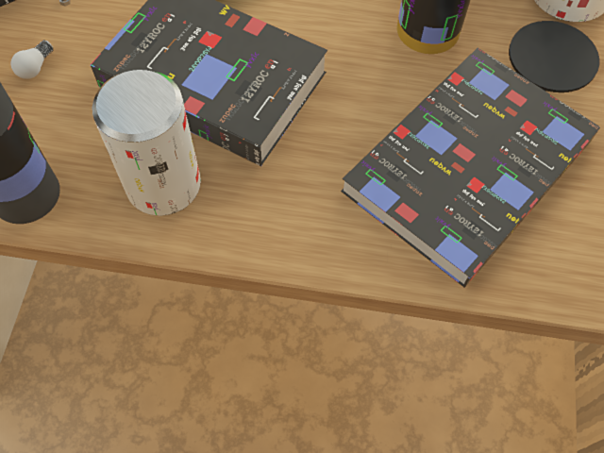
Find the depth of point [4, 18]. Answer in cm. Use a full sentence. The scene depth at point [4, 18] is 70.2 cm.
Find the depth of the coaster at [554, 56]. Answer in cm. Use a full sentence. The scene depth at the coaster at [554, 56] is 68.3 cm.
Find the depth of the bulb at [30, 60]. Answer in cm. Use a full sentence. The scene depth at the bulb at [30, 60] is 64.9 cm.
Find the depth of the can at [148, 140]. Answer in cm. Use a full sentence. The scene depth at the can at [148, 140] is 49.8 cm.
